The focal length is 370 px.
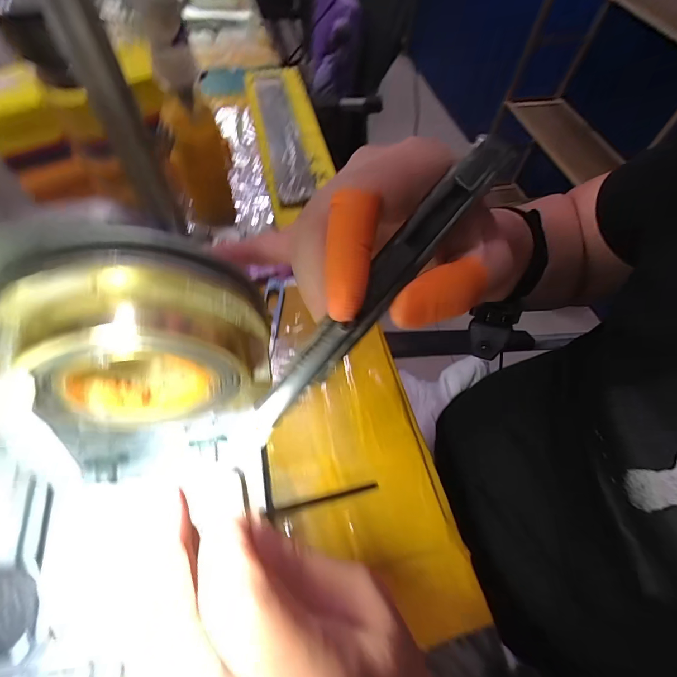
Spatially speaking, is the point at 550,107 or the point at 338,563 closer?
the point at 338,563

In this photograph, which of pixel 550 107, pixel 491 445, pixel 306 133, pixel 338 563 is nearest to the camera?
pixel 338 563

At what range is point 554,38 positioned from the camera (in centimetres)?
116.3

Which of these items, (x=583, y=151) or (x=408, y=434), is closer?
(x=408, y=434)

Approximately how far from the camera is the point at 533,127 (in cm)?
139.7

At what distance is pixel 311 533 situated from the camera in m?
0.269

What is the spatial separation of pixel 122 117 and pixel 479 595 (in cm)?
42.5

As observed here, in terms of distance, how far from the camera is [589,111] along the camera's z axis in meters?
1.464

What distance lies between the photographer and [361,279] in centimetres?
13.8

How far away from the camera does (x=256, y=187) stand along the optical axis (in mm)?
498

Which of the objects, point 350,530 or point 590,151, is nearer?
point 350,530

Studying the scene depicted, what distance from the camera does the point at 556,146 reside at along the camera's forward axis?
1.417 metres

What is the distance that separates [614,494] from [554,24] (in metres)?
1.427

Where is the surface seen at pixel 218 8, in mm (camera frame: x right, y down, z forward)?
(-256, -702, 790)

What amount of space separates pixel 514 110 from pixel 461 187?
1.544 meters

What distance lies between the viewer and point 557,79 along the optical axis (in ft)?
4.341

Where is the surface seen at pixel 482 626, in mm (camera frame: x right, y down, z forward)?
(98, 196, 253)

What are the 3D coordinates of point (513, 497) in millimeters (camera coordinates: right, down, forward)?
(157, 143, 332)

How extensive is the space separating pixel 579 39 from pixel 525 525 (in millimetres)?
1551

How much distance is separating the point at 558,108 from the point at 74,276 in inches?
70.65

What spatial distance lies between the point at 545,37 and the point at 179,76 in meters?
1.334

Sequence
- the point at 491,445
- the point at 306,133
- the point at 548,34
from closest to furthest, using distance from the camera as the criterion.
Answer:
the point at 491,445 → the point at 306,133 → the point at 548,34

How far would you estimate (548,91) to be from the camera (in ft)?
4.487
